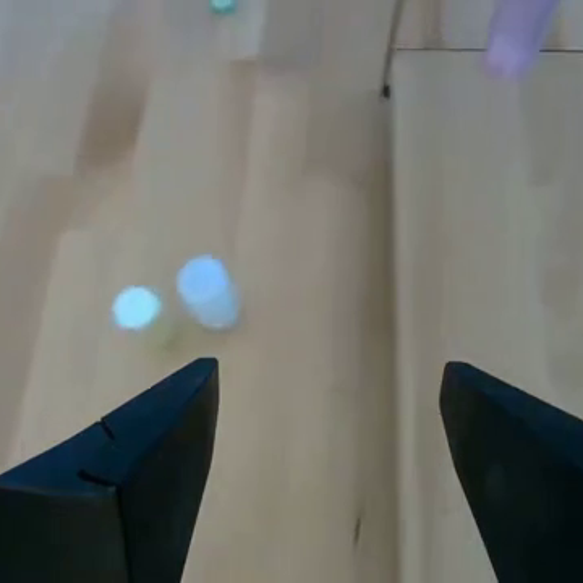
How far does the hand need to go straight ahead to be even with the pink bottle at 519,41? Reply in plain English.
Ignoring sideways offset, the pink bottle at 519,41 is ahead of the fingertips along the tool axis by 6.8 in.
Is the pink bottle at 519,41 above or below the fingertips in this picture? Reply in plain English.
The pink bottle at 519,41 appears above the fingertips in the picture.
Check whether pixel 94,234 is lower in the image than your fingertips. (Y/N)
N.
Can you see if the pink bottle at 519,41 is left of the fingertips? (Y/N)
N
